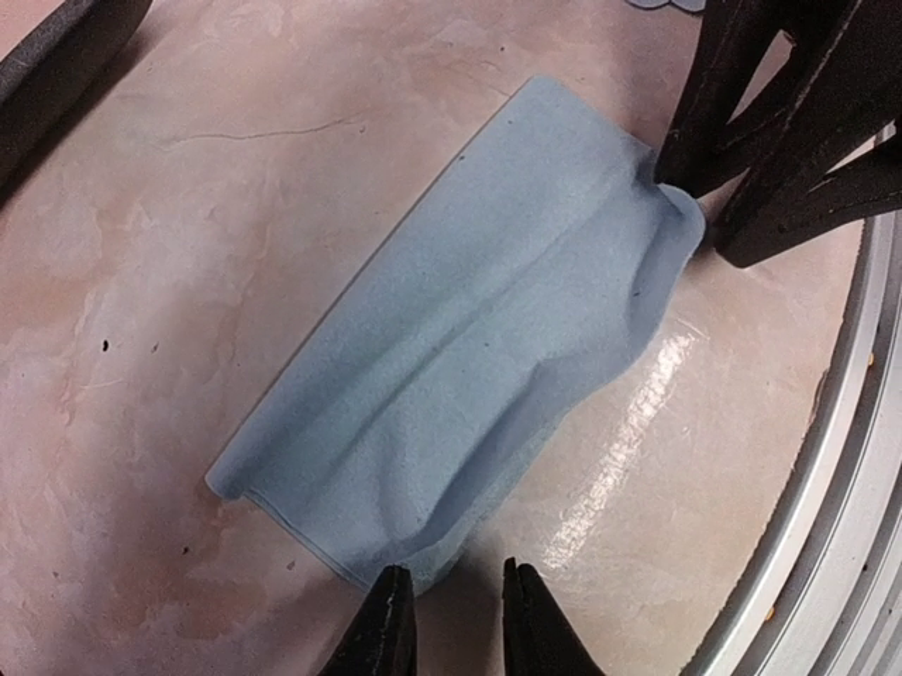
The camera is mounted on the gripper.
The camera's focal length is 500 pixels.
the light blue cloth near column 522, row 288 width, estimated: 5.9 centimeters
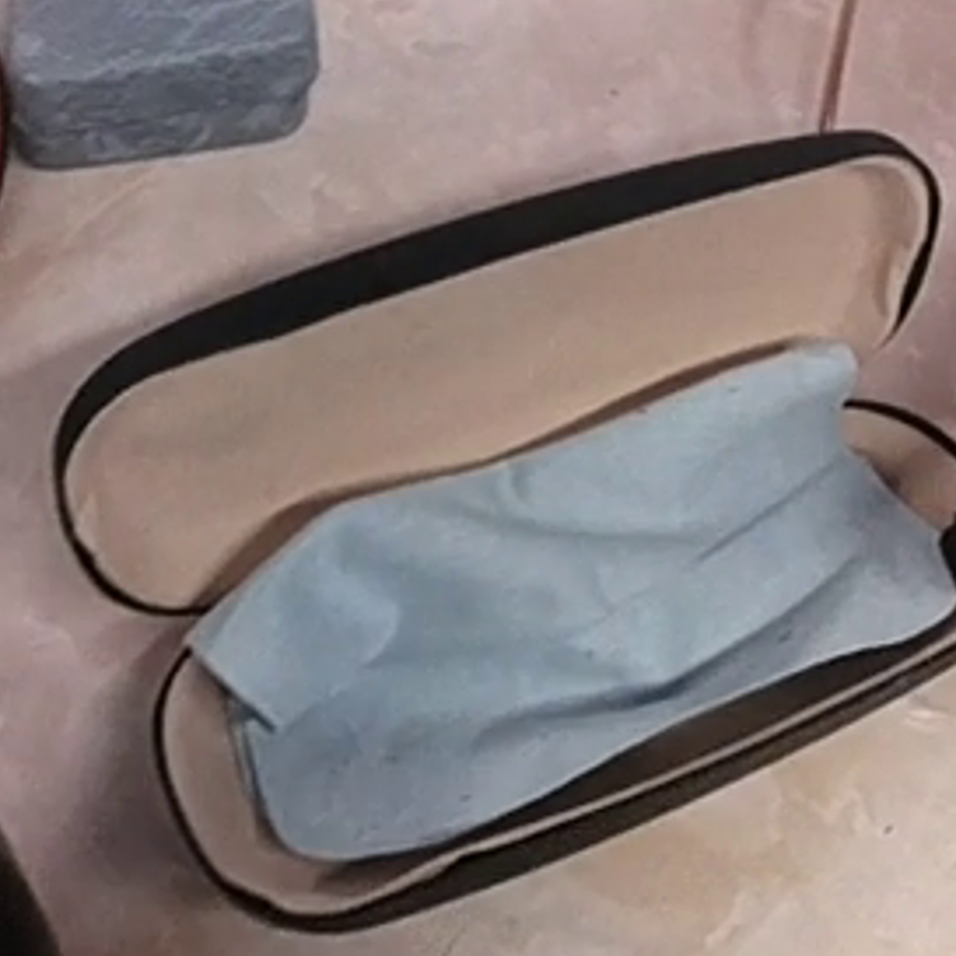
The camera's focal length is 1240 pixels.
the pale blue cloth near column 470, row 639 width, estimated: 5.3 centimeters
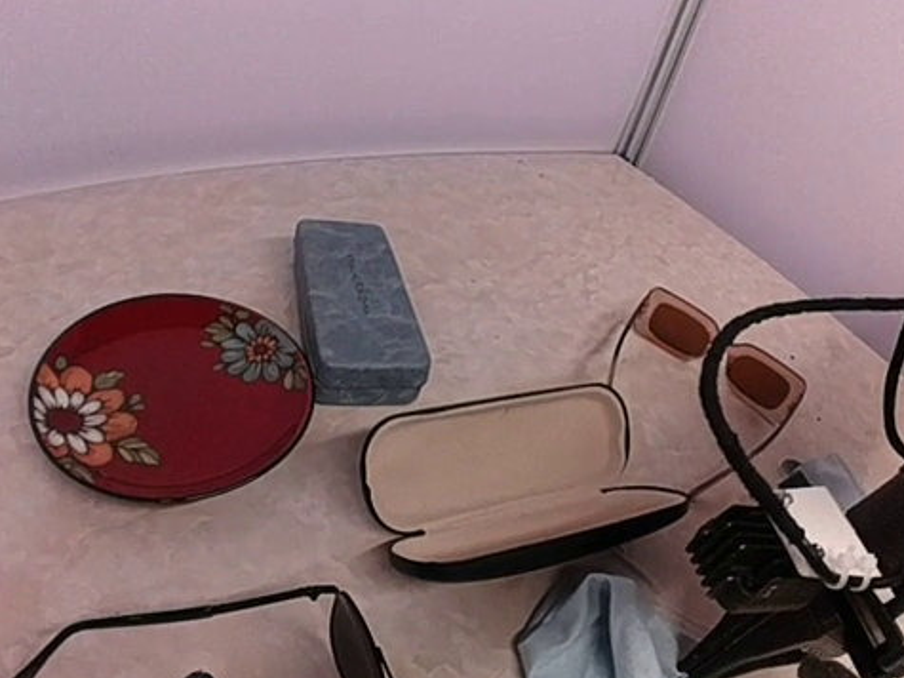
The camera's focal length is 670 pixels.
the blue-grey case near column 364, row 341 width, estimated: 6.9 centimeters
